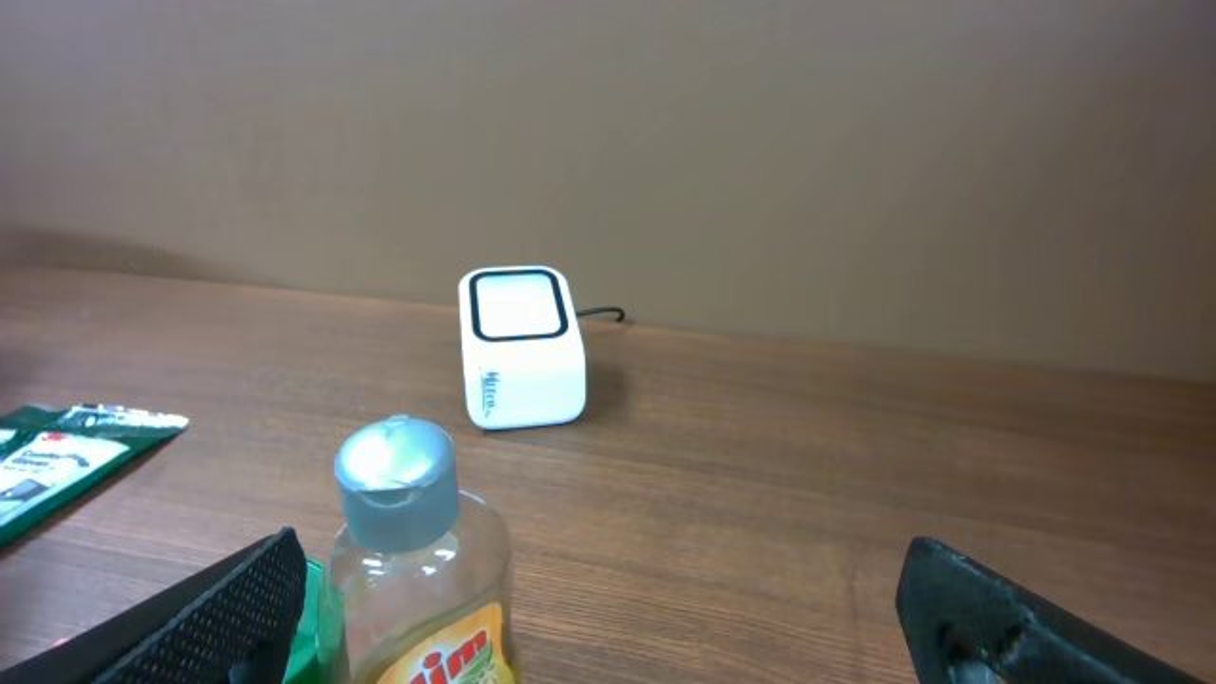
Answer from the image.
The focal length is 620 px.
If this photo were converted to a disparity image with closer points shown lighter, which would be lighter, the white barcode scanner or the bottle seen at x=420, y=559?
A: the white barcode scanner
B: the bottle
B
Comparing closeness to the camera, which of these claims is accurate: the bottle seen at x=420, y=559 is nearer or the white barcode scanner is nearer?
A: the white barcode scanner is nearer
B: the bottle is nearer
B
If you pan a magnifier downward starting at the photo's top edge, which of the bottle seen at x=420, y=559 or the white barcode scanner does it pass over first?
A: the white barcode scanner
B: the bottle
A
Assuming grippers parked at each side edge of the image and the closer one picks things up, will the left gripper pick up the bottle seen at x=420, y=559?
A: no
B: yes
B
